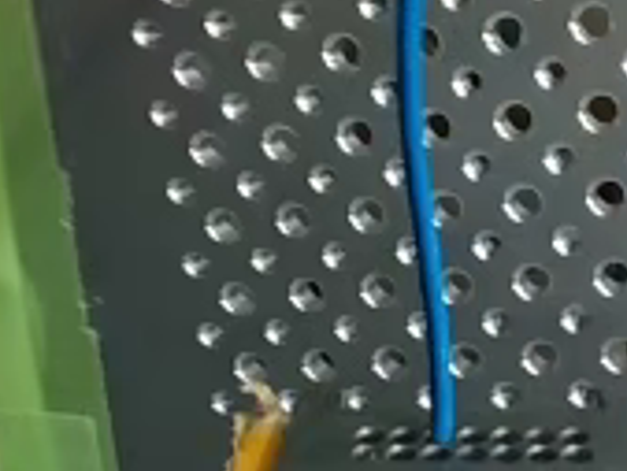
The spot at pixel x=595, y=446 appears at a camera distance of 11.0 centimetres.
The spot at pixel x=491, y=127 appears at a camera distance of 26.2 centimetres.
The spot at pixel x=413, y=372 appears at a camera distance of 28.7 centimetres.
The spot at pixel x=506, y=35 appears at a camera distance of 25.8 centimetres.
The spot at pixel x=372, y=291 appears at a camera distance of 28.8 centimetres.
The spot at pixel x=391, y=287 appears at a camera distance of 28.6 centimetres.
